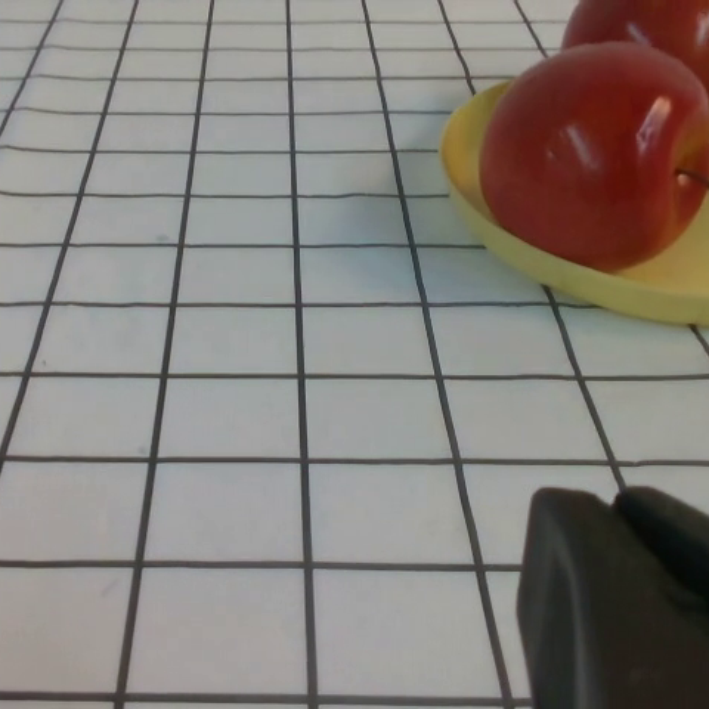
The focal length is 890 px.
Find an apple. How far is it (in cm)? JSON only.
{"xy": [597, 155], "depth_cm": 31.1}
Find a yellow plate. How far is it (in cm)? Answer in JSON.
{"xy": [683, 287], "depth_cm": 34.3}
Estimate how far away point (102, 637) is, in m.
0.24
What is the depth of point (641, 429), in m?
0.29
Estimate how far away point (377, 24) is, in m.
0.53
